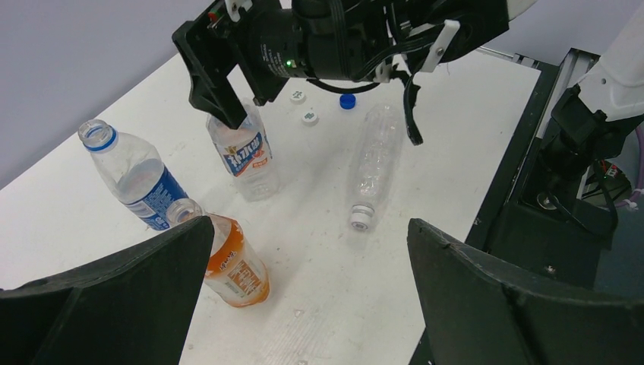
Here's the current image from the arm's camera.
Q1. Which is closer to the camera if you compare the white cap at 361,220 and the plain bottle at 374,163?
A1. The white cap.

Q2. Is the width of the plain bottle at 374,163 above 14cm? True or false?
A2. False.

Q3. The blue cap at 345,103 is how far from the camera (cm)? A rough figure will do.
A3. 61cm.

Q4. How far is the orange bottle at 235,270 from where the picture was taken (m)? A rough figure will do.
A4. 0.33m.

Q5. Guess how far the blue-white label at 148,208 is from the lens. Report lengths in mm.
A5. 388mm.

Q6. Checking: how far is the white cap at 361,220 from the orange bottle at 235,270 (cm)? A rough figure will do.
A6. 20cm.

